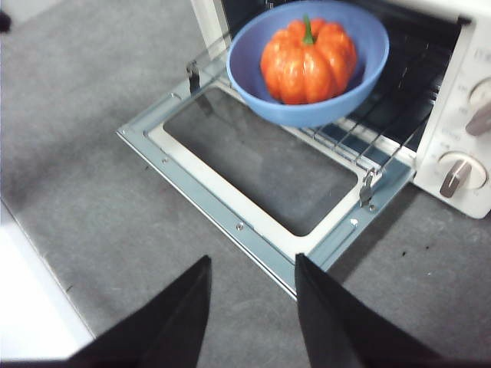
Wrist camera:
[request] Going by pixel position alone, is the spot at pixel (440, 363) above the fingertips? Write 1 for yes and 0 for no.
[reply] 0
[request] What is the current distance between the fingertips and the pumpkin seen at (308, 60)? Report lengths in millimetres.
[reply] 209
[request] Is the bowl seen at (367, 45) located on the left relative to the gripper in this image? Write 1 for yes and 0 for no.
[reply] 0
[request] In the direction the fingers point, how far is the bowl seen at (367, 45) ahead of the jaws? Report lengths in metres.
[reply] 0.210
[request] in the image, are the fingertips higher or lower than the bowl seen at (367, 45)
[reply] lower
